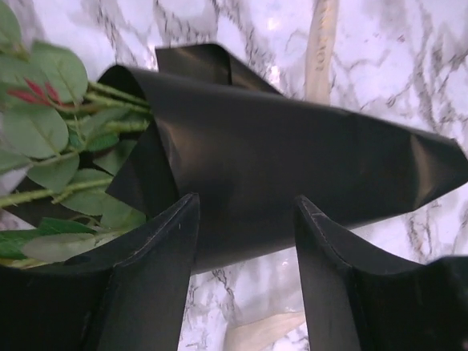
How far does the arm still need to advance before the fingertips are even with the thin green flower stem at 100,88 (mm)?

About 104 millimeters

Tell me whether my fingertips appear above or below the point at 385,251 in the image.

Above

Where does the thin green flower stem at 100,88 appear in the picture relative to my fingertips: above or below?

Above

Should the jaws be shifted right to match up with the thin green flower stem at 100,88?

No

